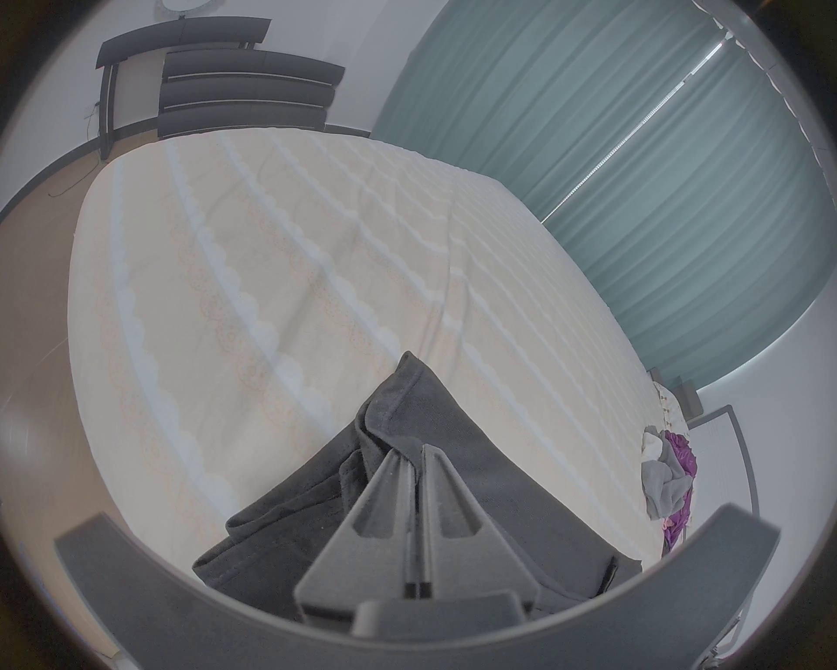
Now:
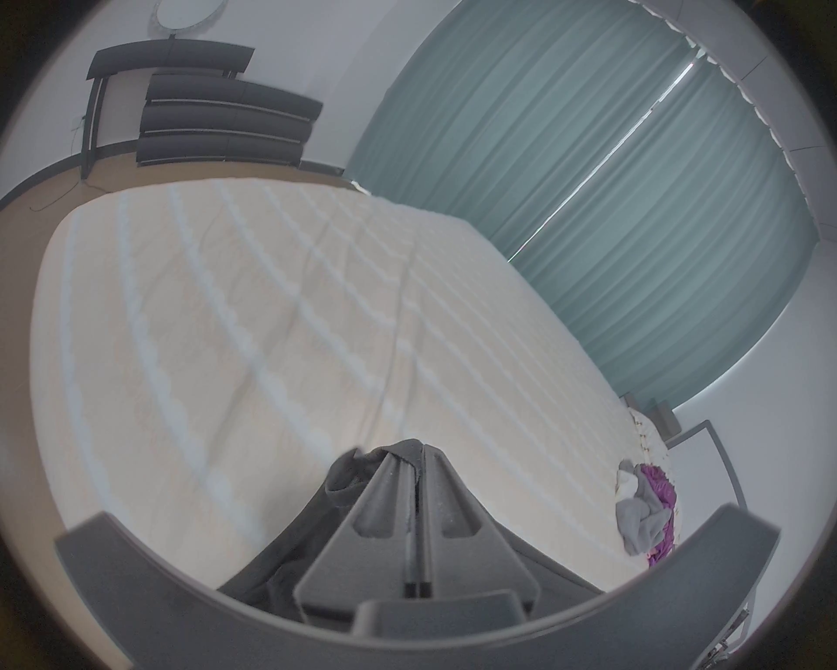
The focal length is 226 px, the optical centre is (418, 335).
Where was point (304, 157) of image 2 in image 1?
[328, 122]
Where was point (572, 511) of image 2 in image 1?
[606, 457]
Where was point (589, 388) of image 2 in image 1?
[619, 352]
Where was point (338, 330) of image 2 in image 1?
[397, 250]
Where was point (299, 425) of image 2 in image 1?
[368, 323]
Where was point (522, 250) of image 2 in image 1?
[554, 214]
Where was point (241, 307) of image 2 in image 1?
[306, 223]
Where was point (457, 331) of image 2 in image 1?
[501, 271]
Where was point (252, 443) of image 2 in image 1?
[323, 334]
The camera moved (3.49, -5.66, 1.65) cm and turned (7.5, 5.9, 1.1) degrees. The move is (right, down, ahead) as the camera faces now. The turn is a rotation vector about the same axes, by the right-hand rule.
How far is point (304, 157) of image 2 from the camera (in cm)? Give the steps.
Same point in image 1: (328, 122)
Lens distortion: too large to triangulate
Depth ≈ 136.9 cm
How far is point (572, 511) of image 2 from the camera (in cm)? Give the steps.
Same point in image 1: (606, 457)
Lens distortion: too large to triangulate
Depth ≈ 26.8 cm
